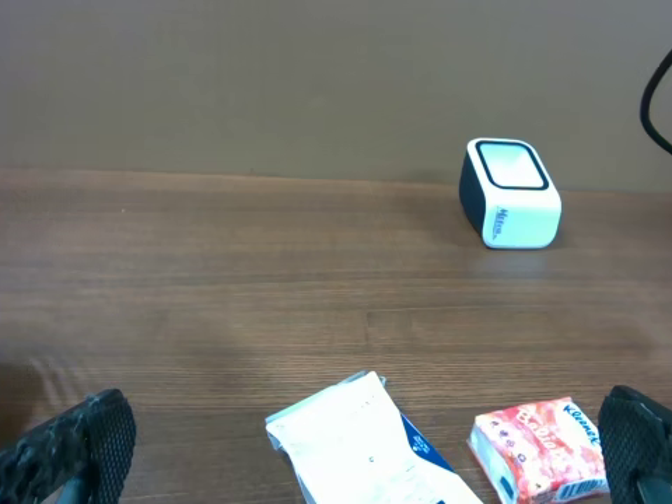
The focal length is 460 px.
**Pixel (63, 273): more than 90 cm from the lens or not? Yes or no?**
No

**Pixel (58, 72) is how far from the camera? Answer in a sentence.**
The depth of pixel (58, 72) is 54.2 cm.

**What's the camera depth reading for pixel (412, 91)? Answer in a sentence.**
The distance between the lens and pixel (412, 91) is 56.7 cm.

